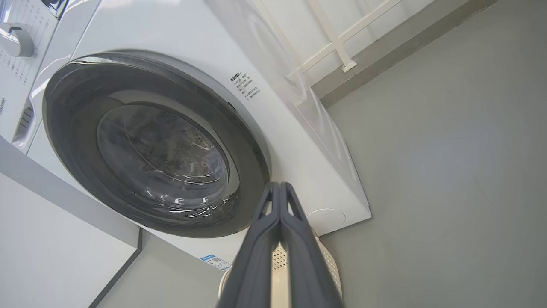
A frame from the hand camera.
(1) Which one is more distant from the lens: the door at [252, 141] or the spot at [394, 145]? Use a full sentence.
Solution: Of the door at [252, 141] and the spot at [394, 145], the camera is farther from the spot at [394, 145].
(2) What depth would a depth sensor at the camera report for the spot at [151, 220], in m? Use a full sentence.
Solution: The spot at [151, 220] sits 0.546 m from the camera.
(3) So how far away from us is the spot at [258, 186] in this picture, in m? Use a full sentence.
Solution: The camera is separated from the spot at [258, 186] by 0.411 m.
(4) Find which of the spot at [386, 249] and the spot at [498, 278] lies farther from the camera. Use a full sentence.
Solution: Between the spot at [386, 249] and the spot at [498, 278], the one lying at greater depth is the spot at [386, 249].
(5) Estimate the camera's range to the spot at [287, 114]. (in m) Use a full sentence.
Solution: From the look of it, the spot at [287, 114] is 0.374 m from the camera.
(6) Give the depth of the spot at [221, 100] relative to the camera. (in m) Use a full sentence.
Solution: From the look of it, the spot at [221, 100] is 0.328 m from the camera.
